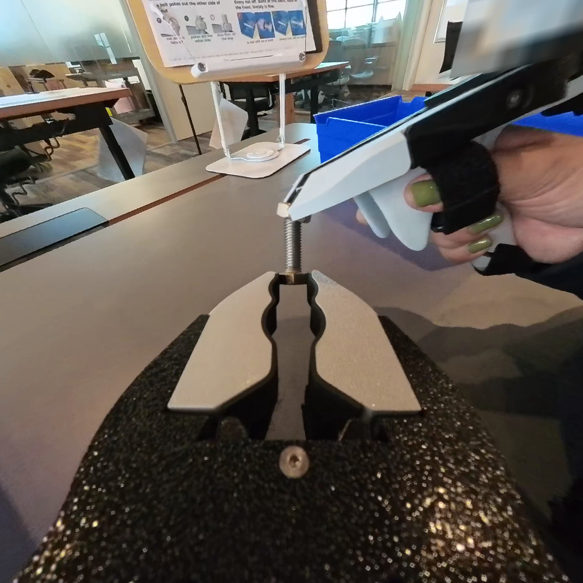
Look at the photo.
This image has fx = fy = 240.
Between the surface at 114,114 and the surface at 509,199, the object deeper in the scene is the surface at 114,114.
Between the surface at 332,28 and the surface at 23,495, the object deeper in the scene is the surface at 332,28.
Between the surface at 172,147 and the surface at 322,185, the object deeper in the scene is the surface at 172,147.
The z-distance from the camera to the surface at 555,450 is 145 millimeters.
